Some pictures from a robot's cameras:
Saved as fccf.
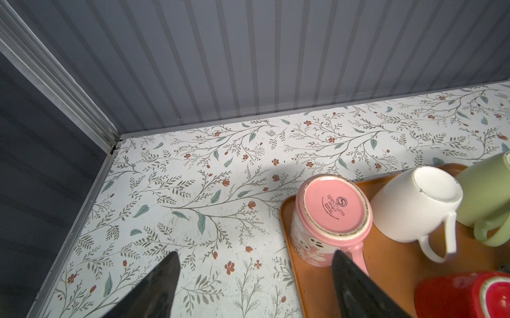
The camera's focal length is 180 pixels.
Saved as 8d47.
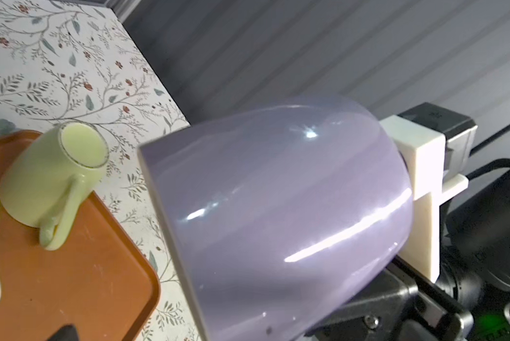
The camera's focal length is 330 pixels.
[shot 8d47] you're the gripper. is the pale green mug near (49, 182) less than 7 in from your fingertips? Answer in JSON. {"estimate": false}
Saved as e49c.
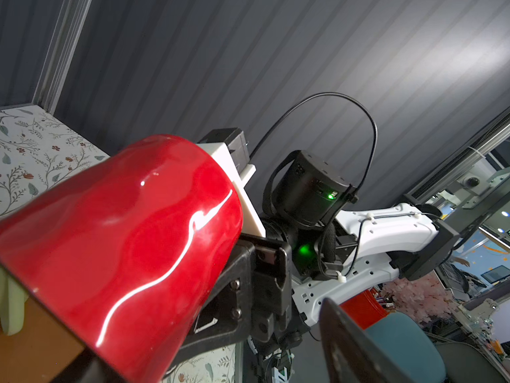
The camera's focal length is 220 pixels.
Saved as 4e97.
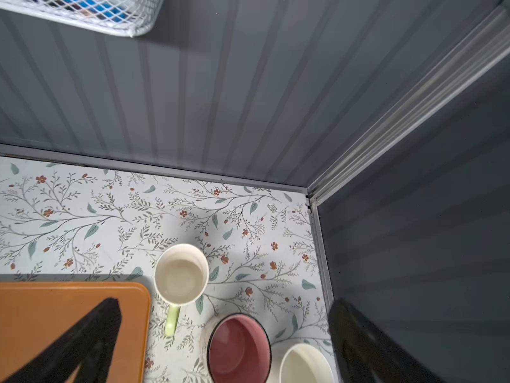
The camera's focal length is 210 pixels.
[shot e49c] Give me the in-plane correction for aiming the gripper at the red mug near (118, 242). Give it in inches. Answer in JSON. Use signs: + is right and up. {"right_in": -1.4, "up_in": 1.6}
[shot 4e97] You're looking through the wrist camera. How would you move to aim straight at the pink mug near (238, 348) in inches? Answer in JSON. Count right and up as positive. {"right_in": 0.7, "up_in": -12.2}
